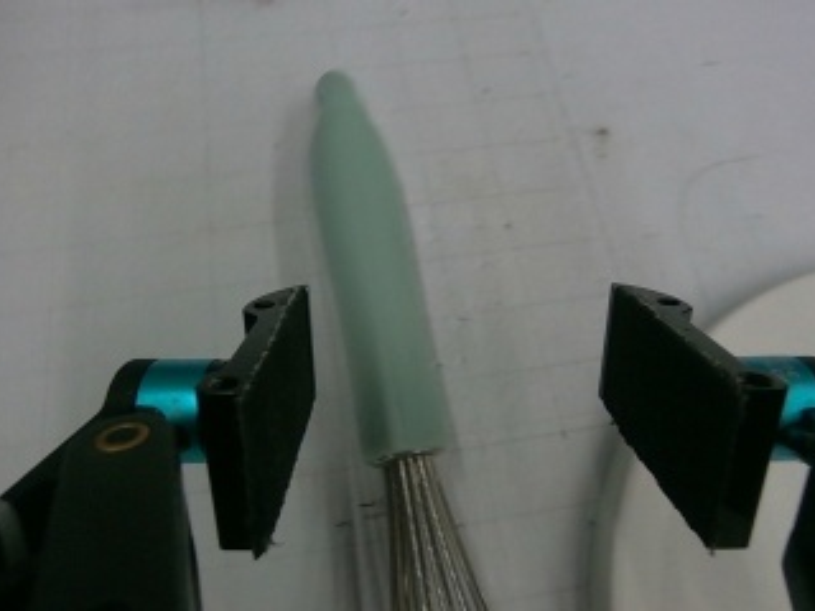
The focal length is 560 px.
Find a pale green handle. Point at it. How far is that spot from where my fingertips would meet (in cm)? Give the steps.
Where the fingertips would meet: at (446, 337), depth ≈ 11.2 cm
Pale green handle: at (401, 395), depth ≈ 15.2 cm
Forward = object depth - fingertip depth = 15.2 - 11.2 = 4.0 cm
Right of the fingertips ≈ -0.9 cm
Down from the fingertips ≈ 1.8 cm
Total distance = √(forward² + right² + down²) = √(4.0² + (-0.9)² + 1.8²) = 4.5 cm
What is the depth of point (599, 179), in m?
0.19
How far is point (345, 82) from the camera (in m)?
0.20
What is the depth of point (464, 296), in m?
0.17
